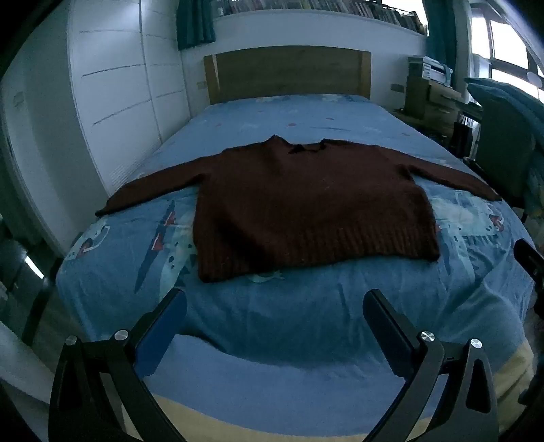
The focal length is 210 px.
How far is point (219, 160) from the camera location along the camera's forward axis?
520mm

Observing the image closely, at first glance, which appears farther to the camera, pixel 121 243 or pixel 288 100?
pixel 288 100

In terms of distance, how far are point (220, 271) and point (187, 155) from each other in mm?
530

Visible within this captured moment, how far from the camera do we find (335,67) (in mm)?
1392

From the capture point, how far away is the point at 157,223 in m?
0.382

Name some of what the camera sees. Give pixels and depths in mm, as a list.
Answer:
- wooden headboard (289, 73): 1470 mm
- blue bed sheet (289, 316): 236 mm
- dark red knitted sweater (306, 203): 354 mm

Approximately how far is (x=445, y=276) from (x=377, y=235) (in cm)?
14.3

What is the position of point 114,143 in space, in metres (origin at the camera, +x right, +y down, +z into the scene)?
(-0.890, -0.479, 0.830)

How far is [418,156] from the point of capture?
0.570 m

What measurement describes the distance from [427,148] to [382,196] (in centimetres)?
59.0

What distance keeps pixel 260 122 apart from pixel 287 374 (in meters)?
0.964

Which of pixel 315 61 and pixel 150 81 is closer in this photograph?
pixel 150 81

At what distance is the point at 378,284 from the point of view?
253 millimetres

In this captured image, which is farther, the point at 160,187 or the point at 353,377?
the point at 160,187

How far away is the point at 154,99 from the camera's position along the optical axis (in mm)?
1144

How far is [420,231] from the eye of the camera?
0.950ft

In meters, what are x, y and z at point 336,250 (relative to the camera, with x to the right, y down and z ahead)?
(0.090, 0.030, 0.288)

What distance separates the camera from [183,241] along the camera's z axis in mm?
336
